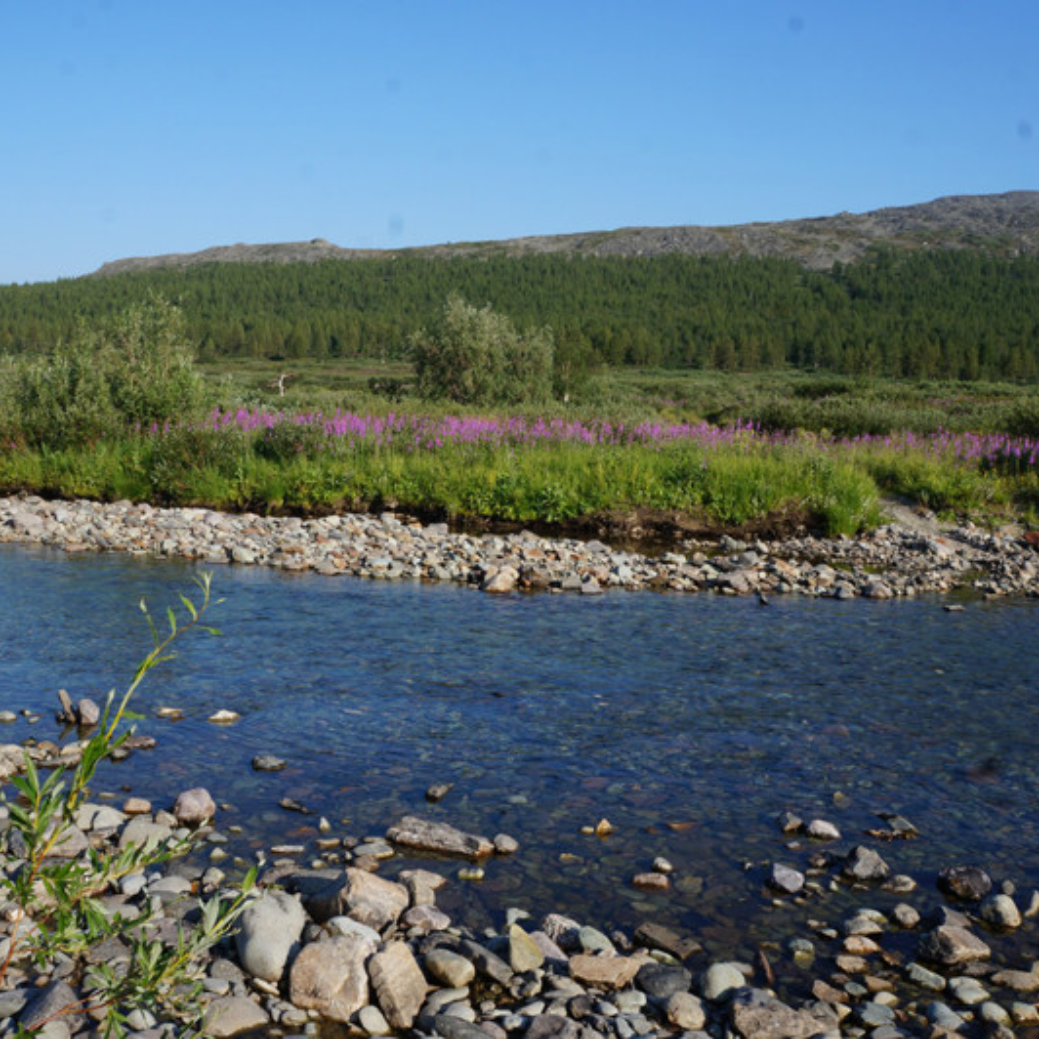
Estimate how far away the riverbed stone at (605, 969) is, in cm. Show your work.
Opposite edges: (568, 960), (643, 964)
Real size ≈ 30.8 cm
Size in the image = √((643 - 568)² + (964 - 960)²) = 75 px
Focal length ≈ 1030 px
Depth = focal length · real size / size in the image = 1030 · 30.8 / 75 = 423.0 cm
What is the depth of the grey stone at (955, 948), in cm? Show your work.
Opposite edges: (919, 949), (991, 950)
Real size ≈ 30.4 cm
Size in the image = √((991 - 919)² + (950 - 949)²) = 72 px
Depth = focal length · real size / size in the image = 1030 · 30.4 / 72 = 434.9 cm
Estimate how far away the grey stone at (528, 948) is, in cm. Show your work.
Opposite edges: (517, 924), (517, 973)
Real size ≈ 20.2 cm
Size in the image = 973 - 924 = 49 px
Depth = focal length · real size / size in the image = 1030 · 20.2 / 49 = 424.6 cm
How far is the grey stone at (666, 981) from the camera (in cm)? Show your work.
Opposite edges: (634, 980), (692, 980)
Real size ≈ 23.2 cm
Size in the image = 692 - 634 = 58 px
Depth = focal length · real size / size in the image = 1030 · 23.2 / 58 = 412.0 cm
